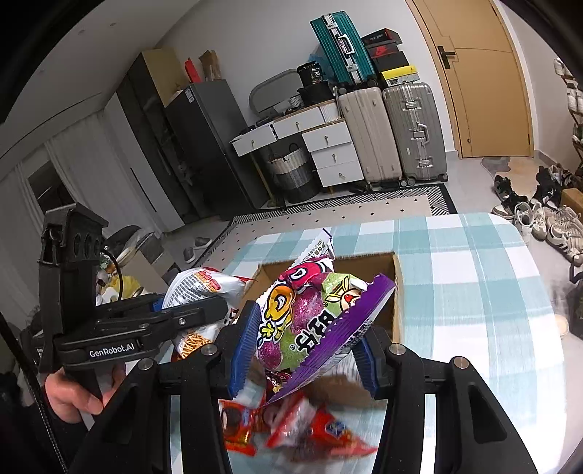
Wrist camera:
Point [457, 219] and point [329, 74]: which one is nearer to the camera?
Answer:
point [457, 219]
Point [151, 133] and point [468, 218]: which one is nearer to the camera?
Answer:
point [468, 218]
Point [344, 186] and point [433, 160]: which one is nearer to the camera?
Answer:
point [433, 160]
